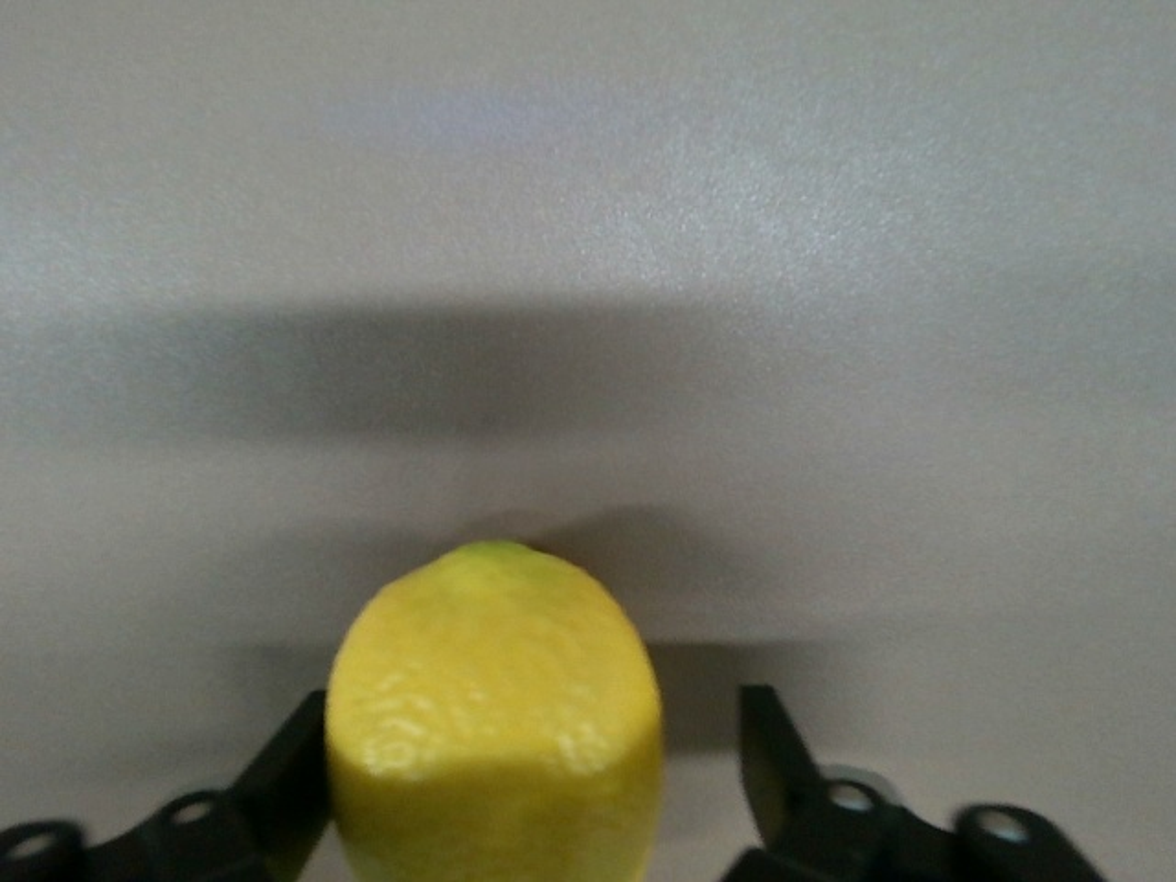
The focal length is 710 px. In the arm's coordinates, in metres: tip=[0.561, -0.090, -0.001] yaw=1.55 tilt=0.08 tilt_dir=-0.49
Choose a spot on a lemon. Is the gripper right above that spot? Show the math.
Lemon: at (497, 708)
Where the gripper would land: (545, 702)
Error right in the image ≈ -0.004 m
Error up in the image ≈ 0.026 m
Image right, in the arm's axes = (cos(yaw), sin(yaw)) = (cos(1.55), sin(1.55)) = (0.021, 1.000)
Image up, in the arm's axes = (-sin(yaw), cos(yaw)) = (-1.000, 0.021)
Move = error right · image right + error up · image up = -0.004 · (0.021, 1.000) + 0.026 · (-1.000, 0.021) = (-0.026, -0.003) m
Target = tip + move = (0.561, -0.090) + (-0.026, -0.003) = (0.535, -0.093) m
Distance to move = √((-0.026)² + (-0.003)²) = 0.026 m
Lined up (within 0.02 m)? 0.026 ≥ 0.02, so no
